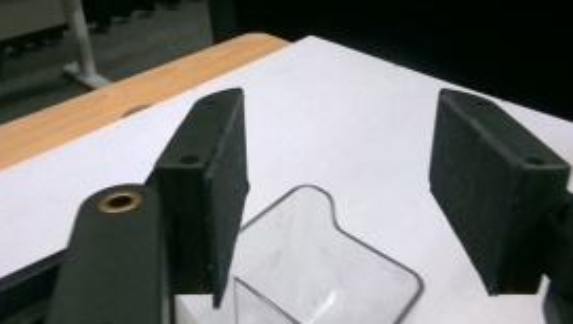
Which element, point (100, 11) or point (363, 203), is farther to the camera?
point (100, 11)

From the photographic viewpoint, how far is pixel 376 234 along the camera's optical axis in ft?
1.022

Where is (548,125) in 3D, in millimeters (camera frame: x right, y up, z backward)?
(252, 35, -424)

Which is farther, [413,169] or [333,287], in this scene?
[413,169]

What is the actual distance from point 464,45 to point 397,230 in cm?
59.7

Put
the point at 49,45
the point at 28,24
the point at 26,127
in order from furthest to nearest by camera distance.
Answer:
the point at 49,45 > the point at 28,24 > the point at 26,127

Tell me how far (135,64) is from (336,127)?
1.868 metres

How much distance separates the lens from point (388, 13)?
908mm

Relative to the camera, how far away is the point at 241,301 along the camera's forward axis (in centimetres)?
18.0

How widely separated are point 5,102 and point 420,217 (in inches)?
74.45

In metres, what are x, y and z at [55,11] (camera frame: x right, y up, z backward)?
(-0.864, 0.567, -1.733)

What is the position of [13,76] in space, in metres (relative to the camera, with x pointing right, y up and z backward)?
(-1.148, 0.361, -1.963)

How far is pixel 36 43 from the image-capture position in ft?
7.174

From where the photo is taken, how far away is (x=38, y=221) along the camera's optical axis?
0.314m

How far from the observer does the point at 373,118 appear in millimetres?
431

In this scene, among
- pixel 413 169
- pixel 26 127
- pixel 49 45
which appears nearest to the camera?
pixel 413 169

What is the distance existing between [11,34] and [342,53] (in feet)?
5.104

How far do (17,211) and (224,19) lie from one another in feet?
4.413

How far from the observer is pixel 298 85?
48.2 centimetres

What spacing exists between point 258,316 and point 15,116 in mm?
1812

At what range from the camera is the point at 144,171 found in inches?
14.13

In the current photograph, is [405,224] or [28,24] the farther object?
[28,24]

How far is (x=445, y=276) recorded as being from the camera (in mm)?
283
